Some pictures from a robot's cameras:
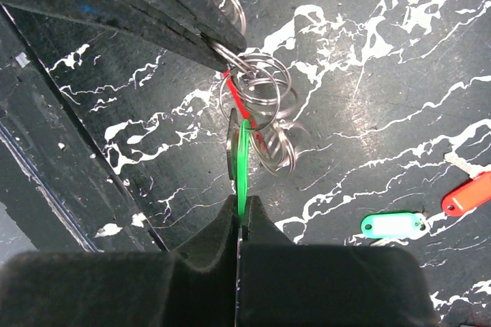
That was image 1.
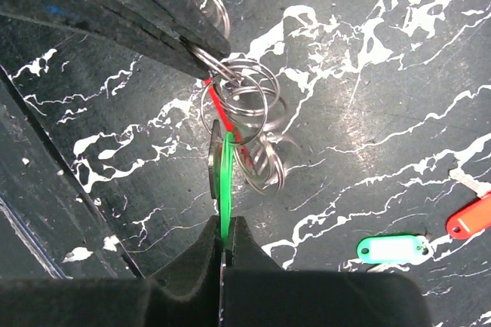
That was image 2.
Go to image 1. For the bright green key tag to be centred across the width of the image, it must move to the left.
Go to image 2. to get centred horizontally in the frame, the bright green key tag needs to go left.
